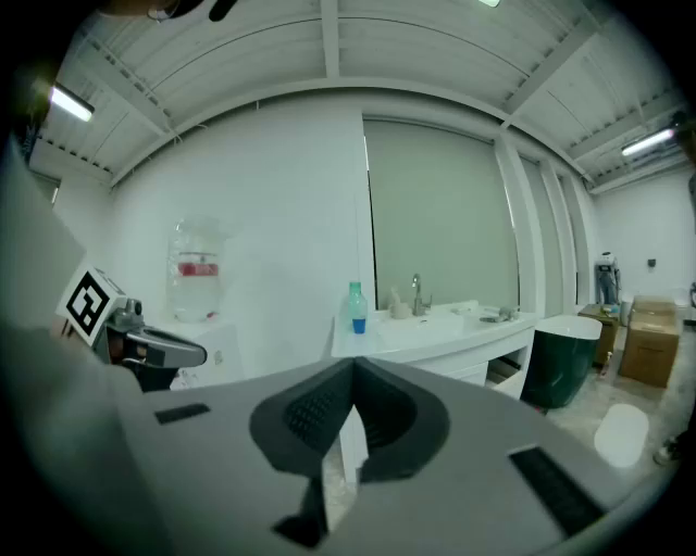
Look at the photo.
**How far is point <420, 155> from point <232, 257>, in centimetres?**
171

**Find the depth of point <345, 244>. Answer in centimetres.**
100

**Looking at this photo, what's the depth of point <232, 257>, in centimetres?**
98

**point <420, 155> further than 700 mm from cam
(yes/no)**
yes

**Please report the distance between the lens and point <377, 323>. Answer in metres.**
0.90

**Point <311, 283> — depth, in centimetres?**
99

